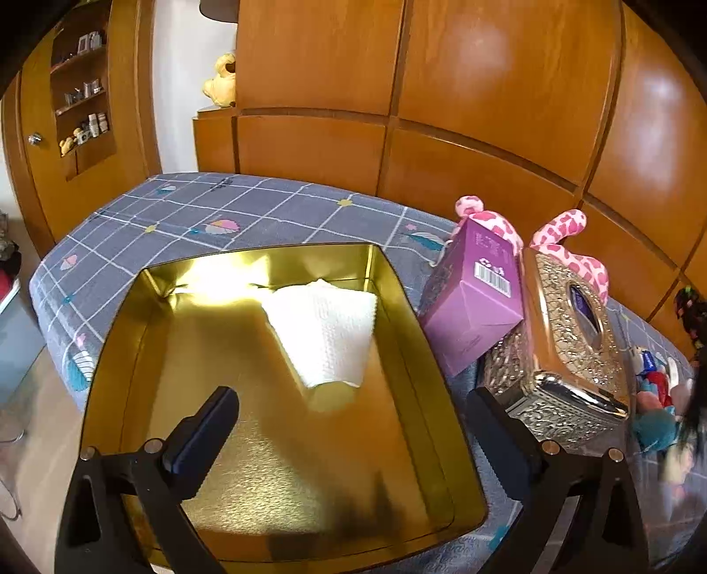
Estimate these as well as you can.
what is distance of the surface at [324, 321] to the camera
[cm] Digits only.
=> 24.8
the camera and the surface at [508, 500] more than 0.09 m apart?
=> Yes.
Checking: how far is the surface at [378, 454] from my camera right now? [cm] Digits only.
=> 18.9
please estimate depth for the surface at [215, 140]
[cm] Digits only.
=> 57.1
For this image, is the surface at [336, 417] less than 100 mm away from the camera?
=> No.
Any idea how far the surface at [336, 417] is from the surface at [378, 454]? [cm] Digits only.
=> 4.6
